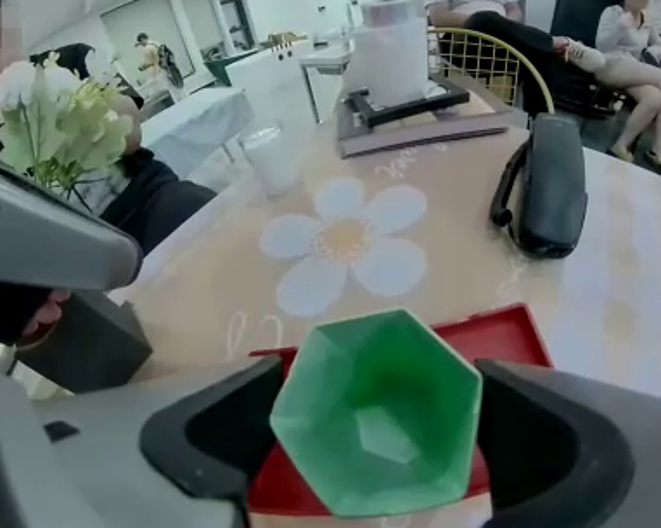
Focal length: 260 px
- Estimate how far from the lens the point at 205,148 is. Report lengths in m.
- 1.445 m
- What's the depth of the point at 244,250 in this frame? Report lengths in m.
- 0.278 m
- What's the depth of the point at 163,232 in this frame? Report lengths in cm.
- 53.5 cm
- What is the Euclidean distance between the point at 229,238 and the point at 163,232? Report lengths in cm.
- 34.5 cm
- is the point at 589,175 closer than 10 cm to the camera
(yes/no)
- No
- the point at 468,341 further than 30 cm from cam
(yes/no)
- No
